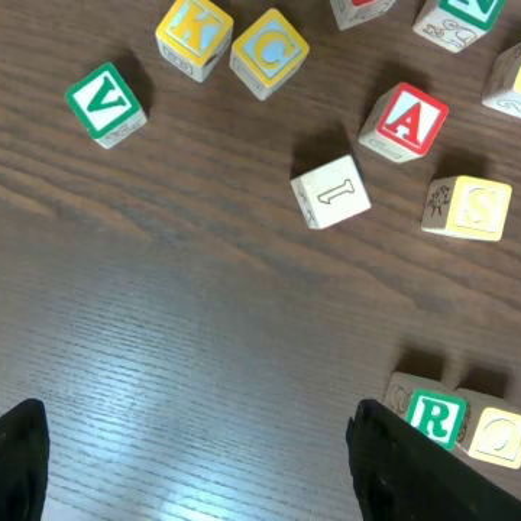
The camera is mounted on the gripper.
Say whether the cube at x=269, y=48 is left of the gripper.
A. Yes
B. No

B

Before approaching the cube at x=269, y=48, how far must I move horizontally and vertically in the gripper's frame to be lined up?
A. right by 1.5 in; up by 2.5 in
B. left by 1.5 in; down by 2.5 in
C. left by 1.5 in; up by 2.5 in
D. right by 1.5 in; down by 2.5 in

A

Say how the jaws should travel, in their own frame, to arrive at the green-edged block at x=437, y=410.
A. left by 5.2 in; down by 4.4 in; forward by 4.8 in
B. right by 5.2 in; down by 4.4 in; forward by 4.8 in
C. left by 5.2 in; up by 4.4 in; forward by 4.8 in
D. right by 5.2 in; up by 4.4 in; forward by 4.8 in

B

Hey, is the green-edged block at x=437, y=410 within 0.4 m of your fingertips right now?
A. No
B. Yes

B

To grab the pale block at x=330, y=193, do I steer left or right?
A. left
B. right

B

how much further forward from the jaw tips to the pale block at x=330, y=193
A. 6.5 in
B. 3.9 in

A

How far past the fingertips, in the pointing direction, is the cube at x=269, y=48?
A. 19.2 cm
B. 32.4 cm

A

